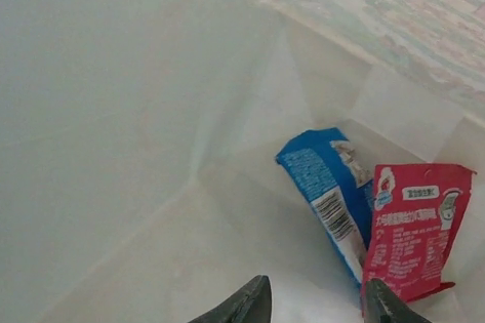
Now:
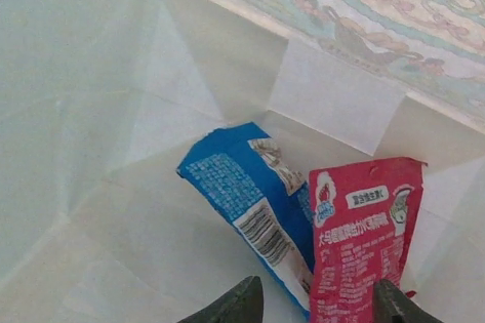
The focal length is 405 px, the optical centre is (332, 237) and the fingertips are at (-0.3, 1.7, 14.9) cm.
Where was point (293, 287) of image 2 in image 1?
[351, 261]
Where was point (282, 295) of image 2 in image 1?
[341, 267]
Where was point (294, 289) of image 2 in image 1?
[352, 263]
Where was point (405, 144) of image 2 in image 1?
[460, 155]
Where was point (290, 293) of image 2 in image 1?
[348, 266]
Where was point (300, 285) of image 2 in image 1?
[357, 260]
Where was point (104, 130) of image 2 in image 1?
[224, 125]
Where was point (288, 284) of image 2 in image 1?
[348, 258]
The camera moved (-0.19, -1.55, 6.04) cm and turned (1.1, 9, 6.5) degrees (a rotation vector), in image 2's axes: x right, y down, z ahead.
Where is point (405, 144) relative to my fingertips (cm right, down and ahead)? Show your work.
Match in image 1: (460, 155)
Lens distortion: too large to triangulate
Depth by eye ≈ 26.8 cm
Right of the camera = (x - centre x) × depth / focal length = (405 - 332) × 26.8 / 405 = 4.8 cm
Down from the camera = (y - centre y) × depth / focal length = (144 - 237) × 26.8 / 405 = -6.2 cm
Offset = (right, down, depth) - fingertips = (4.8, -6.2, 26.8) - (-0.3, 1.7, 14.9) = (5.1, -7.9, 11.9) cm
Would the fingertips close on that exact spot? no
